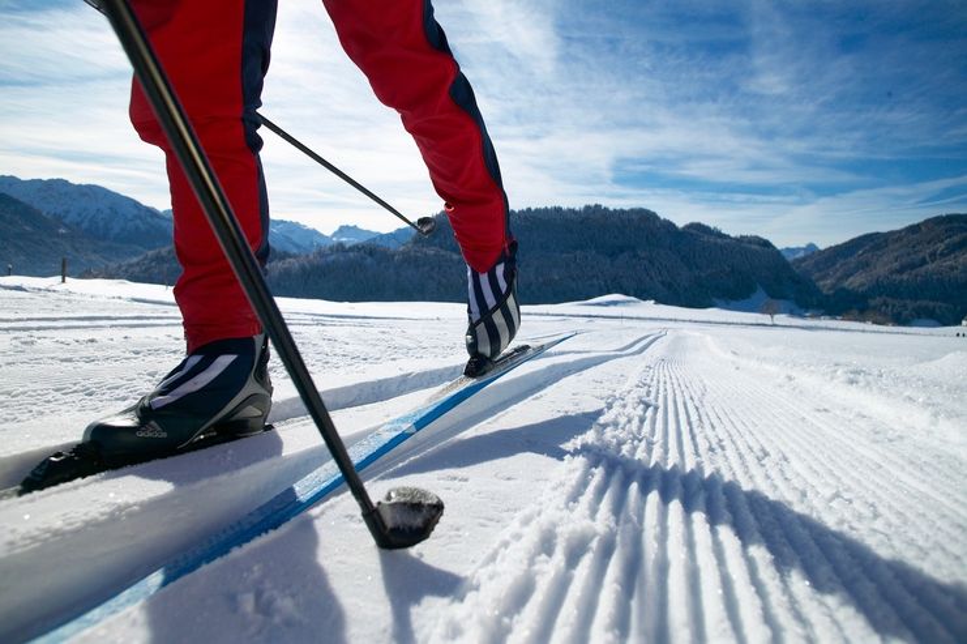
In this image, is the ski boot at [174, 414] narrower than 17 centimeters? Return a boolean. True
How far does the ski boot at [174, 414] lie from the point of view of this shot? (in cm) 60.9 centimeters, roughly.
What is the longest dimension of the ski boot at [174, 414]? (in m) around 0.315 meters
